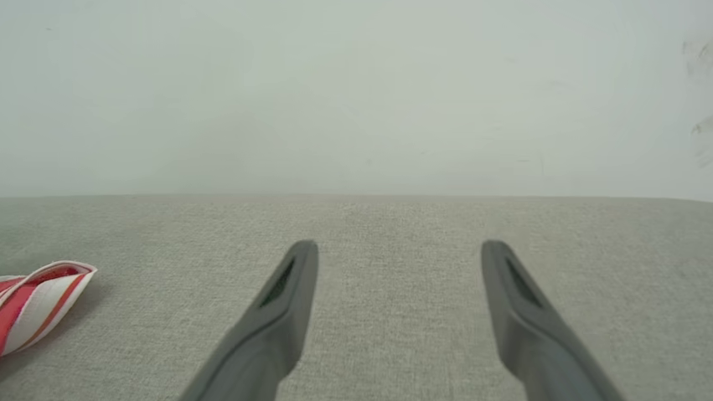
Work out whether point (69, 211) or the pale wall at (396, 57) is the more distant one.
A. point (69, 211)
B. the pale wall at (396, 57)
B.
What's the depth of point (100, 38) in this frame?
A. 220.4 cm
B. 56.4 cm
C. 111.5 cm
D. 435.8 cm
B.
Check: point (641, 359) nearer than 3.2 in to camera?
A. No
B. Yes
A.
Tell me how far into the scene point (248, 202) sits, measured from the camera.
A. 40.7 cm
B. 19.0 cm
A.
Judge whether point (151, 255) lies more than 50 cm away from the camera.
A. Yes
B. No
B.
